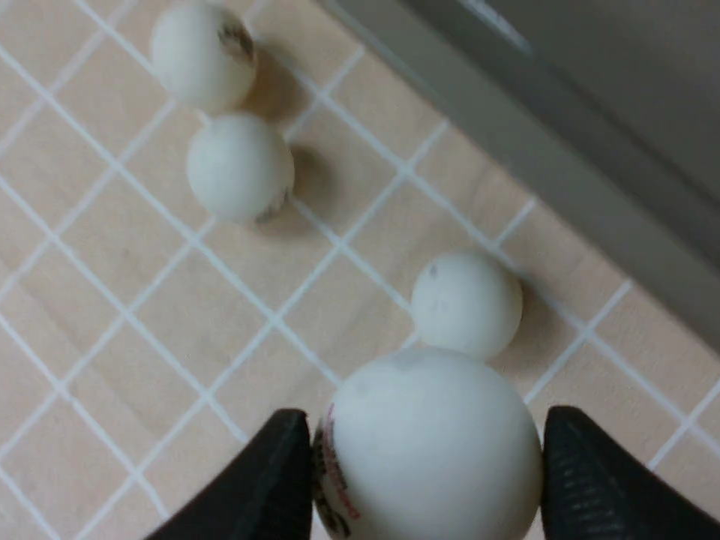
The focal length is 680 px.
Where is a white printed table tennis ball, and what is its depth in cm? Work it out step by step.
Pixel: (427, 436)
Endpoints: (313, 444), (538, 444)
Apparent span = 538 - 313 = 225 px
Physical span ~ 3.6 cm
Depth = focal length * physical span / apparent span = 680 * 3.6 / 225 = 10.9 cm
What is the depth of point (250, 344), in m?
0.27
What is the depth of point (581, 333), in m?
0.26
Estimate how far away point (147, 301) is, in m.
0.28
